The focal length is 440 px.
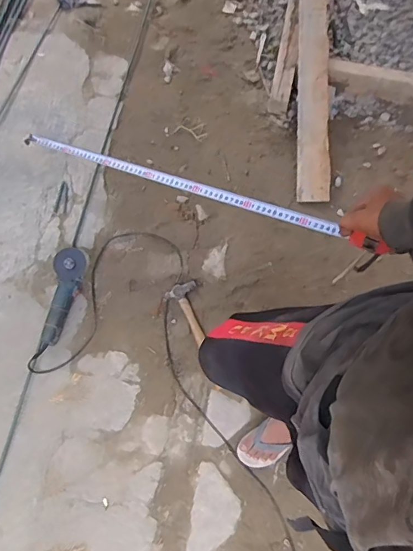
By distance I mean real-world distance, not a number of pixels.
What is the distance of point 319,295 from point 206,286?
37.7cm

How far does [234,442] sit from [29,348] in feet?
2.354

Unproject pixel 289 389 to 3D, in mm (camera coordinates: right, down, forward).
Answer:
(114, 156, 583)

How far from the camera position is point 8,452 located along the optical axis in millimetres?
1322

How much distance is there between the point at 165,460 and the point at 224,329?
72.3 centimetres

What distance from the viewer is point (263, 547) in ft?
4.059

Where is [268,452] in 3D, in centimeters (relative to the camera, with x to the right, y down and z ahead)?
(19.1, 54.0, 129.2)

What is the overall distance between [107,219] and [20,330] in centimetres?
45.8

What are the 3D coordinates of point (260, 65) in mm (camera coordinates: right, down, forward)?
(200, -765, 1669)

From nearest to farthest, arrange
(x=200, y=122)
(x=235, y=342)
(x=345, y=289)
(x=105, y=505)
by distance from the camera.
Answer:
(x=235, y=342) → (x=105, y=505) → (x=345, y=289) → (x=200, y=122)

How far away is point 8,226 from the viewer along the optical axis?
1499 millimetres

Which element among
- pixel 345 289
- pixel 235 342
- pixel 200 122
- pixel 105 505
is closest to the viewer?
pixel 235 342

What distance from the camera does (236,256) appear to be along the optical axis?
1.473 meters

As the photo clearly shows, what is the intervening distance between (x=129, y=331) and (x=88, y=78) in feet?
3.071

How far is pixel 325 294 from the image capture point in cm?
144.6

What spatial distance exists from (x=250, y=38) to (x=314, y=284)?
3.145 feet

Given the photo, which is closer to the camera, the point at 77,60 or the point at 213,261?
the point at 213,261

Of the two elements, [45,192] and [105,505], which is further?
[45,192]

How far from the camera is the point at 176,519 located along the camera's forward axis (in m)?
1.274

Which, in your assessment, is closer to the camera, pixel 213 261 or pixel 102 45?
pixel 213 261

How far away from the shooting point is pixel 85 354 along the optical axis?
138.1cm

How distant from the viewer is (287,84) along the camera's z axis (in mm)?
1544

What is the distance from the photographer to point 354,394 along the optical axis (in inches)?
13.05
